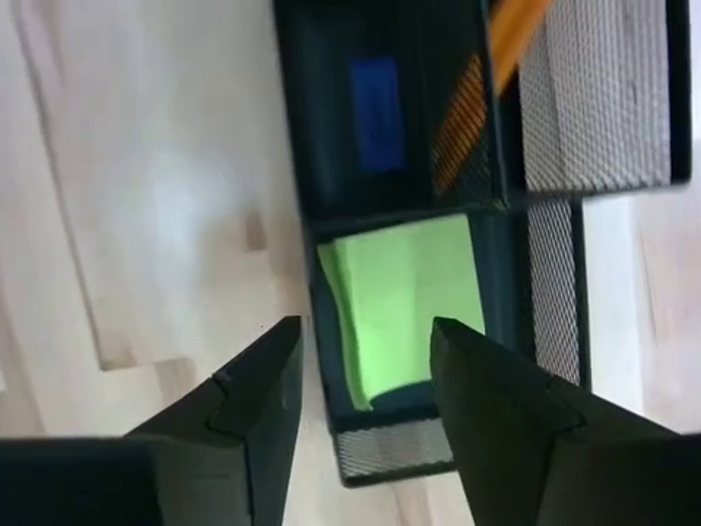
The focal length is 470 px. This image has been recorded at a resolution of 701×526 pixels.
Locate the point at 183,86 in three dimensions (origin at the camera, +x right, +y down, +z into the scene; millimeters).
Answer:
(-74, -77, 204)

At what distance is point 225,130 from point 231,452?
0.594ft

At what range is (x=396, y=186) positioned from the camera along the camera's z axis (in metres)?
0.212

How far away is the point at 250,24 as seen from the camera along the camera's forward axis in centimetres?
20.4

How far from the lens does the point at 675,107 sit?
12.8 cm

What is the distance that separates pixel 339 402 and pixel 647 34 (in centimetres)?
22.2

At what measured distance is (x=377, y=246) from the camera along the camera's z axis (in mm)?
215

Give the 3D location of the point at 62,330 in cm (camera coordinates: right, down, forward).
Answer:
(-13.4, 3.1, 21.3)

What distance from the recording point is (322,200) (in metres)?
0.211

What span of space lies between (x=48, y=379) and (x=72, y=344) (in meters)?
0.021

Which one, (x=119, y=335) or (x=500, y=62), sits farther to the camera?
(x=119, y=335)

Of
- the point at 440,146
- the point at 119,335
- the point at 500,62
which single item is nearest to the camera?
the point at 500,62

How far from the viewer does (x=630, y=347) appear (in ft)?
0.804

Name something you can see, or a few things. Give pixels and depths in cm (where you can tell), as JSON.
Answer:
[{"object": "pencil", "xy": [479, 81]}, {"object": "blue block", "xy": [376, 113], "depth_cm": 20.5}]

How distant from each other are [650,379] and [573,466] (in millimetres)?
230

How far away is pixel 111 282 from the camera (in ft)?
0.698

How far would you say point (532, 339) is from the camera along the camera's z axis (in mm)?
226
